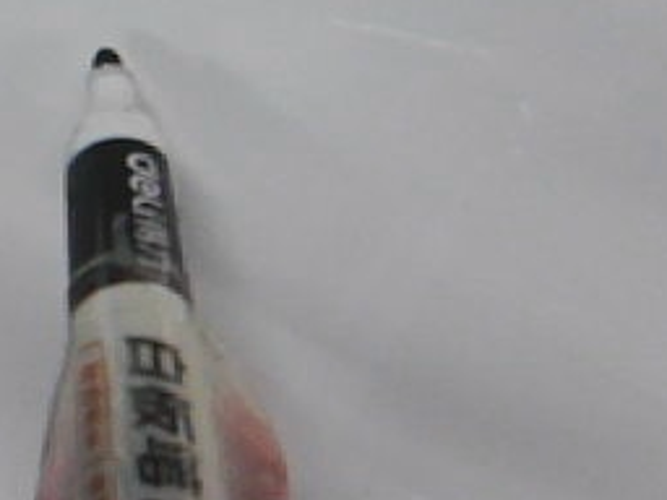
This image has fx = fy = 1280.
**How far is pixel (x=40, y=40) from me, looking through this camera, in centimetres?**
The distance from the camera to pixel (x=40, y=40) is 20.4 centimetres.

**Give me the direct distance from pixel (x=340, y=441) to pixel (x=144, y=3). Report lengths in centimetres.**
Taking depth into account, pixel (x=340, y=441) and pixel (x=144, y=3) are 7.7 centimetres apart.

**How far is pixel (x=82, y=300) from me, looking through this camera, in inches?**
Relative to the camera, pixel (x=82, y=300) sits at a depth of 5.7 inches.

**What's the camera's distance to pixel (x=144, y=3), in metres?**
The estimated depth of pixel (x=144, y=3) from the camera is 0.194 metres.

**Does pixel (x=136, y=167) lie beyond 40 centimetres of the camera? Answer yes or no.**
No

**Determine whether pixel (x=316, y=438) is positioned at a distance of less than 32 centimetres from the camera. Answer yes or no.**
Yes

